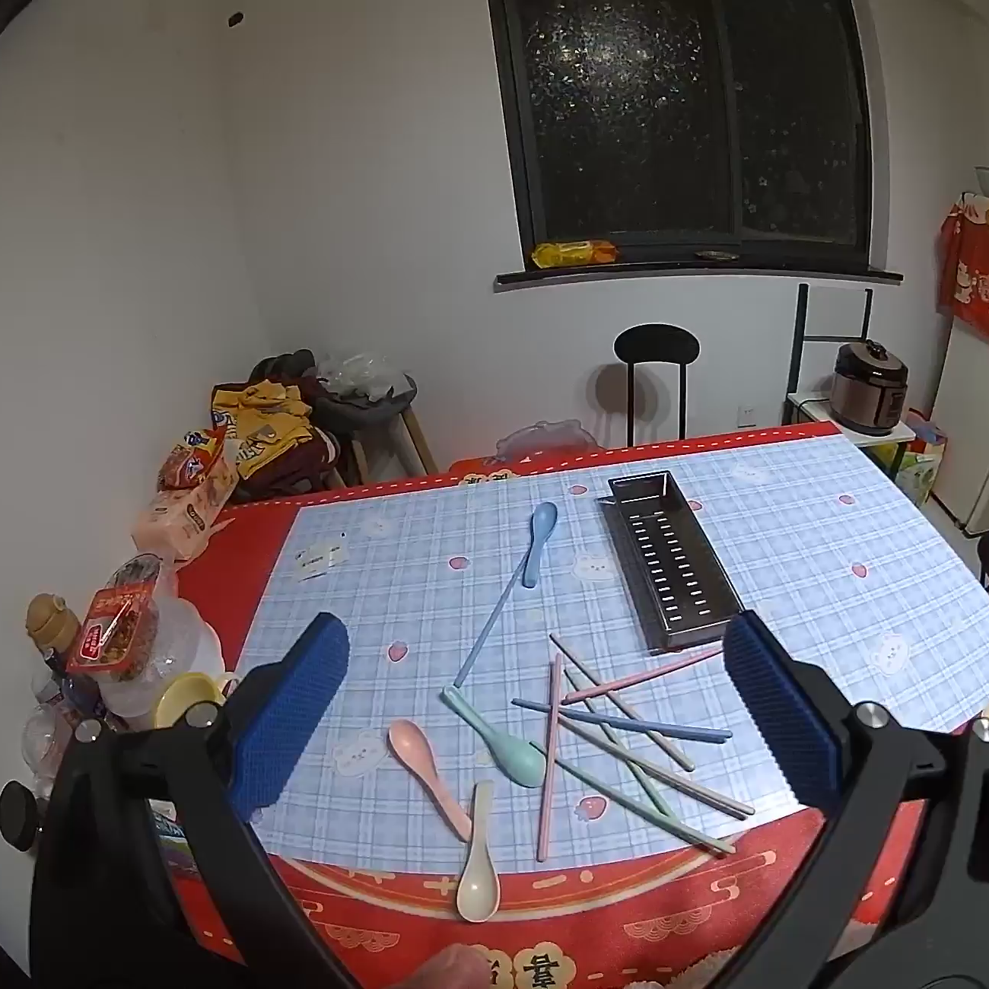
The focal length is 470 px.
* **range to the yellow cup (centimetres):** 39
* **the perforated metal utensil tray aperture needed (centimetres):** 10
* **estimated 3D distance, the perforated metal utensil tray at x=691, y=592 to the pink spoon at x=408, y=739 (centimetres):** 37
